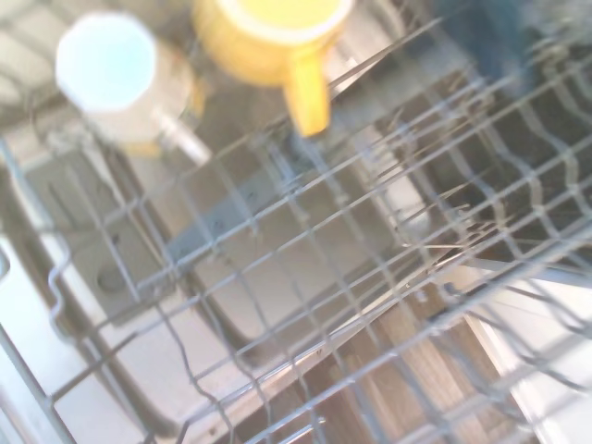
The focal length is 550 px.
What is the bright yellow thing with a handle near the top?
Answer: A yellow mug
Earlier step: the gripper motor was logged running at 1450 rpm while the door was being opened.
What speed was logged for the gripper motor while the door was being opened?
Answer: The gripper motor was logged at 1450 rpm.
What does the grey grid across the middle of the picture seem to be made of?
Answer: It seems to be made of metal wire, possibly with a coating.
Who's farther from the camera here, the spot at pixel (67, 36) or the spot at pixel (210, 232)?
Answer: spot at pixel (210, 232)
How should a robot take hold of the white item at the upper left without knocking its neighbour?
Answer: Grip it gently by its handle or sides and lift it straight up before moving it away.
